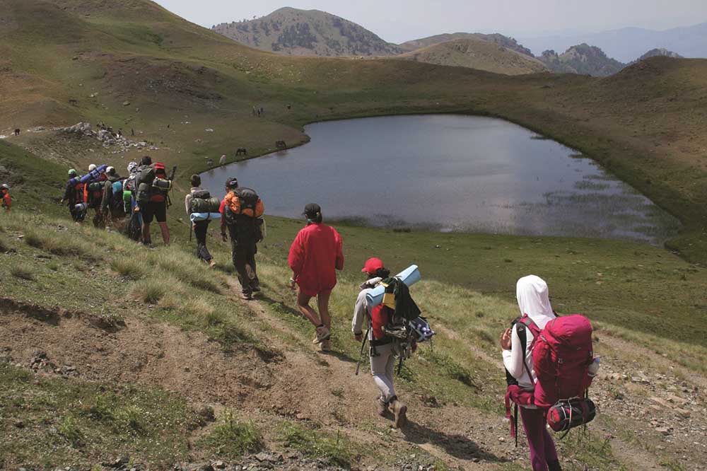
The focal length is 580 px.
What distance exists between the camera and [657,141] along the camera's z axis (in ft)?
211

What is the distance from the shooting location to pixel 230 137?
67938 mm

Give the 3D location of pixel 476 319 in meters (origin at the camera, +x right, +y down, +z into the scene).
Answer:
(3.99, 2.73, 19.00)

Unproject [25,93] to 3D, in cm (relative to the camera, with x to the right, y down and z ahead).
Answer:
(-3588, -1552, 6391)

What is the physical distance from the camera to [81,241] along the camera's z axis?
542 inches

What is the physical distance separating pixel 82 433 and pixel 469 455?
529 cm

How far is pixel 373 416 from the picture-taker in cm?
907

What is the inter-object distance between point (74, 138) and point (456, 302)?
41574 millimetres

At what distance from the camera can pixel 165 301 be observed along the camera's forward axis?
10781mm

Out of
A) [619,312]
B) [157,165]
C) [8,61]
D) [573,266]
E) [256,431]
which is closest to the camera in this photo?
[256,431]

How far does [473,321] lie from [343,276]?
7716 millimetres

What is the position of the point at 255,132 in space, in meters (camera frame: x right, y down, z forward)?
(-12.02, -12.62, 71.62)

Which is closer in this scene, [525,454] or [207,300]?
[525,454]

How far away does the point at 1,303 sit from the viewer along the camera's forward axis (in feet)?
28.2

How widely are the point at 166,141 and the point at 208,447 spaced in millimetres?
59501

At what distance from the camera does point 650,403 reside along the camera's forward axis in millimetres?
13359

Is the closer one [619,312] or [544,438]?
[544,438]

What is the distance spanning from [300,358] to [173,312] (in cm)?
245

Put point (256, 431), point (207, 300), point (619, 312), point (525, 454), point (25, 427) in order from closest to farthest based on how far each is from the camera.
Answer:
point (25, 427)
point (256, 431)
point (525, 454)
point (207, 300)
point (619, 312)

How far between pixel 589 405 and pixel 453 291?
17570 millimetres

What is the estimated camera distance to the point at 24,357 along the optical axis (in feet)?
25.4

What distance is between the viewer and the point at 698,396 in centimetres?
1448

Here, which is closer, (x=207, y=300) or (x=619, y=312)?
(x=207, y=300)
